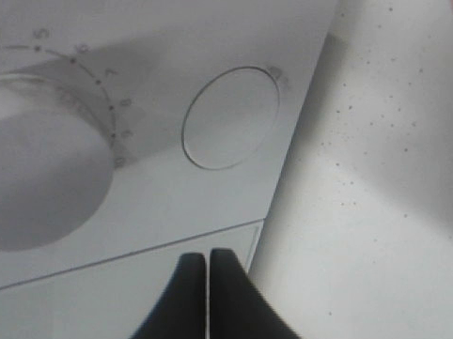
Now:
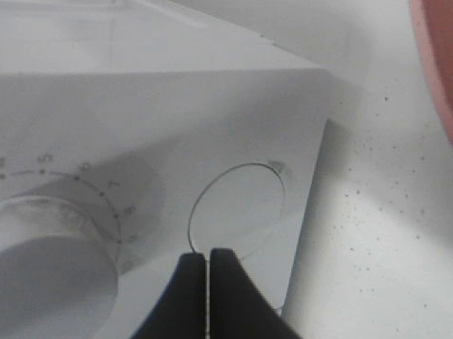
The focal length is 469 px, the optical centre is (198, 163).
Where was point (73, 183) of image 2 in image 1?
[69, 66]
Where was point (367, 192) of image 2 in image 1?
[360, 107]
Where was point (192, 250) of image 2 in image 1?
[184, 153]
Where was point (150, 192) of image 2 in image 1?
[147, 85]
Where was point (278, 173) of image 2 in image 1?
[275, 80]
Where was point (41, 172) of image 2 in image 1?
[37, 49]
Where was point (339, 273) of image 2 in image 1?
[323, 189]
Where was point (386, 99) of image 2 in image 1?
[390, 10]
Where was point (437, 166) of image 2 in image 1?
[434, 79]
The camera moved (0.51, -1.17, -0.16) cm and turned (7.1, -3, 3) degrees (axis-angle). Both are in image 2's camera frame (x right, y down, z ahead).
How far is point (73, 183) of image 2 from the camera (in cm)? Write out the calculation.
In image 1: (69, 66)
Lens distortion: small
Without the rotation = (69, 66) rotated by (-7.1, 3, -3) degrees = (94, 132)
Disparity in y = 132 - 183 = -51 px
Pixels from centre = 132 - 163 = -31 px
Depth = (focal length × move down - pixels from centre × move ahead) / disparity = (469 × (-1.17) - (-31) × (-0.16)) / (-51) = (-548.73 - 4.96) / (-51) = -553.69 / (-51) = 10.9 cm
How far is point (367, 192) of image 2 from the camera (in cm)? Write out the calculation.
In image 1: (360, 107)
Lens distortion: small
Without the rotation = (360, 107) rotated by (-7.1, 3, -3) degrees = (385, 156)
Disparity in y = 156 - 192 = -36 px
Pixels from centre = 156 - 163 = -7 px
Depth = (focal length × move down - pixels from centre × move ahead) / disparity = (469 × (-1.17) - (-7) × (-0.16)) / (-36) = (-548.73 - 1.12) / (-36) = -549.85 / (-36) = 15.3 cm
